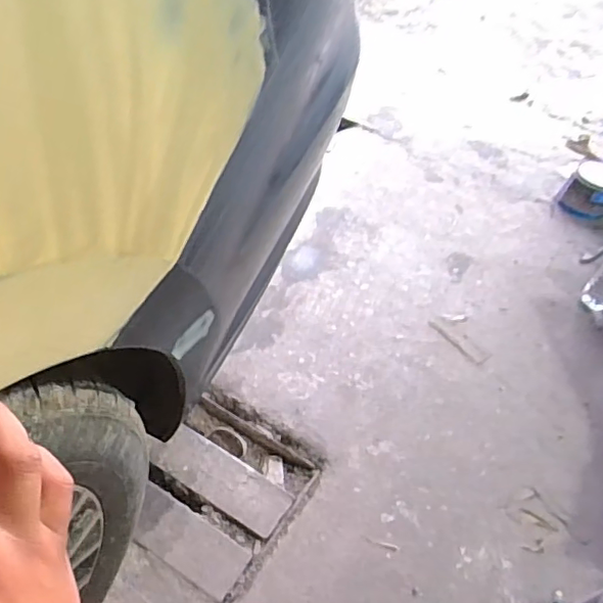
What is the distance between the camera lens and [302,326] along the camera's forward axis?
4.168 ft

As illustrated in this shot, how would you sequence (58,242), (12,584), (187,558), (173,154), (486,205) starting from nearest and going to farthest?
(12,584) → (58,242) → (173,154) → (187,558) → (486,205)

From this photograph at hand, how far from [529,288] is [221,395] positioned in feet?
2.671

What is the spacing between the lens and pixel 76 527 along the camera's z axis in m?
0.533

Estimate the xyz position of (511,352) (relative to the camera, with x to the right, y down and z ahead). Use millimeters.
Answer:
(426, 124, 1330)

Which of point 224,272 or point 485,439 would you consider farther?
point 485,439

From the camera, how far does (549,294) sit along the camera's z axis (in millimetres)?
1499

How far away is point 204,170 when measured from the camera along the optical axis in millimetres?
434

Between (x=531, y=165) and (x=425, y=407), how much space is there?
101.8 cm

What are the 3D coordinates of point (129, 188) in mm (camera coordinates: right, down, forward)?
(-104, -64, 342)

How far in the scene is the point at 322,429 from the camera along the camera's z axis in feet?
3.564

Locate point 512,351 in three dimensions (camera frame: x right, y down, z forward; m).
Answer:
(0.429, 0.122, 1.336)

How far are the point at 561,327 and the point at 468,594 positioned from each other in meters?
0.713

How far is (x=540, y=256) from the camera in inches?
62.87

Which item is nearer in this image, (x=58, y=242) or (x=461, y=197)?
(x=58, y=242)

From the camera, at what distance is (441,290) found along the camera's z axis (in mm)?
1425

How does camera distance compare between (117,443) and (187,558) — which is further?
(187,558)

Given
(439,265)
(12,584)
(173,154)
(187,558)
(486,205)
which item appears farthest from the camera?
(486,205)

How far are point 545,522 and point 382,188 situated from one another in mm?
981

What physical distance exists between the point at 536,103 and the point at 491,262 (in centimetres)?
129.6

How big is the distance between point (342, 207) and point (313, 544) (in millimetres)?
933

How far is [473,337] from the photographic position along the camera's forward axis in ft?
4.406

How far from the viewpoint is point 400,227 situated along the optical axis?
159.9 cm
